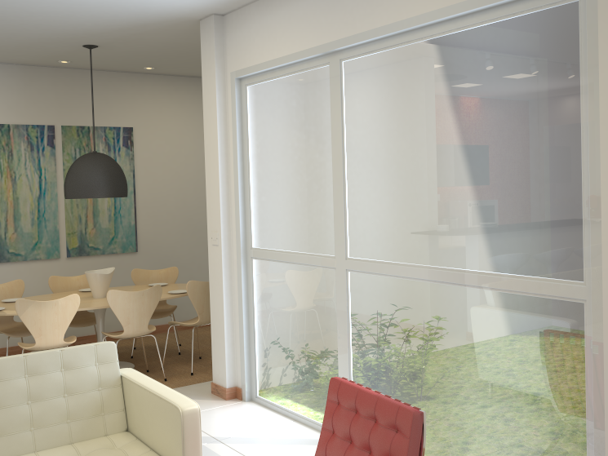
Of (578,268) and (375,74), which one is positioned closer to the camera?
(578,268)

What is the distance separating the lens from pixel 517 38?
353 centimetres

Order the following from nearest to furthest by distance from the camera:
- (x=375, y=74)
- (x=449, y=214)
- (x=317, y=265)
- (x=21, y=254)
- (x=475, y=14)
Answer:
(x=475, y=14), (x=449, y=214), (x=375, y=74), (x=317, y=265), (x=21, y=254)

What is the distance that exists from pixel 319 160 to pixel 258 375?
1970mm

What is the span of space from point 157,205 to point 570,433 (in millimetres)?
6510

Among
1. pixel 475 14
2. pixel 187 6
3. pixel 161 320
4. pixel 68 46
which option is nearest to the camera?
pixel 475 14

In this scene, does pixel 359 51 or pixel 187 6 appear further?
pixel 187 6

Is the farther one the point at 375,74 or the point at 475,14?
the point at 375,74

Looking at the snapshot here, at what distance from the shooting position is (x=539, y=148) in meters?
3.46

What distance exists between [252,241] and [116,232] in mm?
3349

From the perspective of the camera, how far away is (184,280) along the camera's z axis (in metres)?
9.25

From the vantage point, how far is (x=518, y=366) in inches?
144

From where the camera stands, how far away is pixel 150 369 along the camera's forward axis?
23.9 ft

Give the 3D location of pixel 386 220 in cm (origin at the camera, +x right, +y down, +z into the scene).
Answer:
(51, -5, 447)

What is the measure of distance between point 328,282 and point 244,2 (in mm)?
2288

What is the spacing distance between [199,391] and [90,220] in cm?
308

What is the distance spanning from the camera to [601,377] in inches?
125

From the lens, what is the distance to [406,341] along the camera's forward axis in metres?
4.38

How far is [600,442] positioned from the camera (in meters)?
3.20

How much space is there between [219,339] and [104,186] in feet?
6.52

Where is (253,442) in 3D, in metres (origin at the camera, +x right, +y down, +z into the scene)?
(-0.35, 1.48, 5.06)

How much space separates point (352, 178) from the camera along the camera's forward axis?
4.73 meters

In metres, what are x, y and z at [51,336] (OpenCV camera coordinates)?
(-2.13, 0.92, 6.28)
